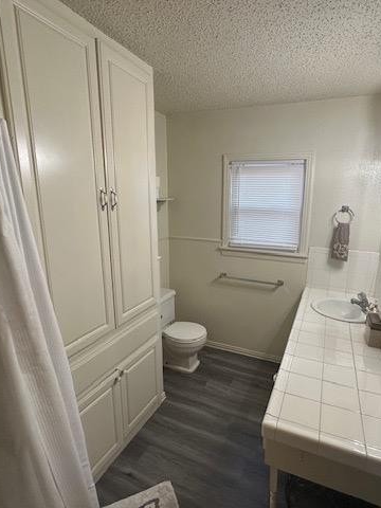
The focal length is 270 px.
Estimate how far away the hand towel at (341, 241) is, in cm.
222.7
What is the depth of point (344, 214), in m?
2.23
